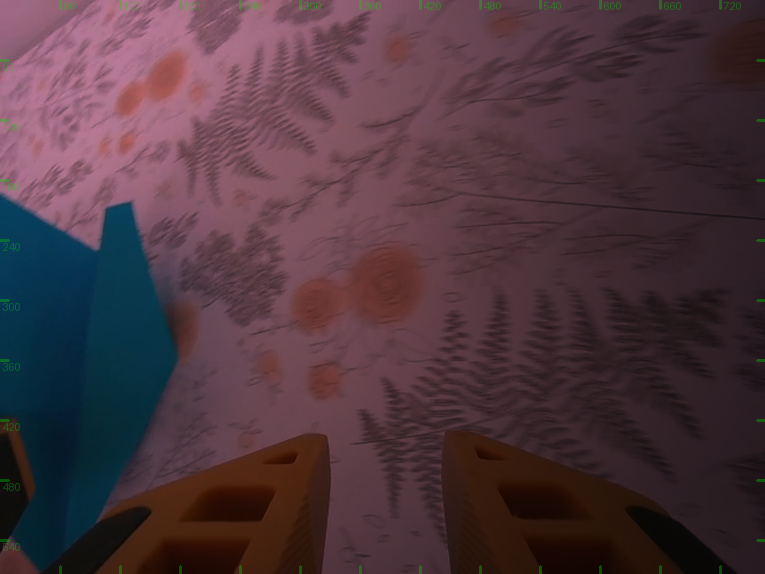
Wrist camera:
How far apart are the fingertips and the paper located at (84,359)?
247 mm
